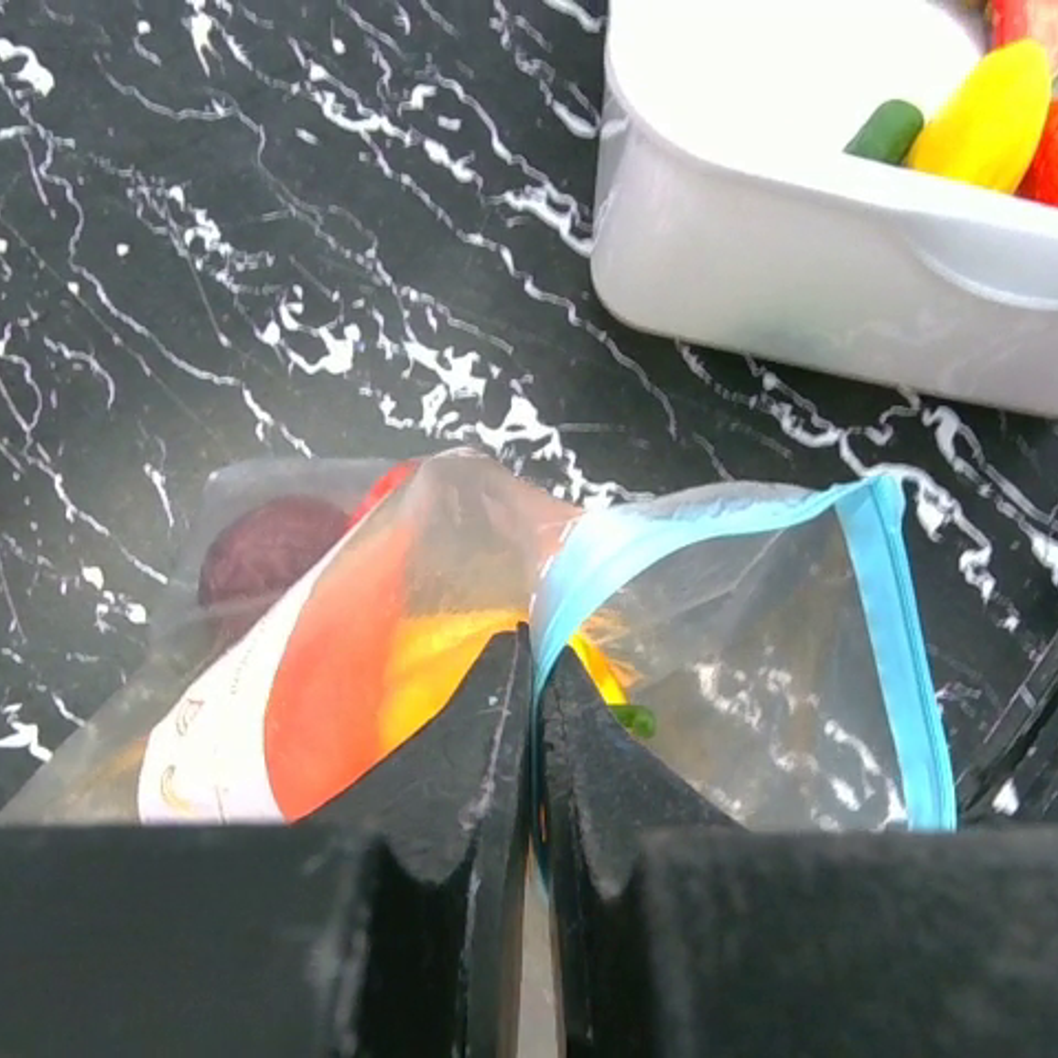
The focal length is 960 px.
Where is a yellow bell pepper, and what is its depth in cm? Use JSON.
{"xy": [975, 144], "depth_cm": 45.7}
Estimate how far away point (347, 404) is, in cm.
39.9
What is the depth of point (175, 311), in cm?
39.8
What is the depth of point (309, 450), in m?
0.39
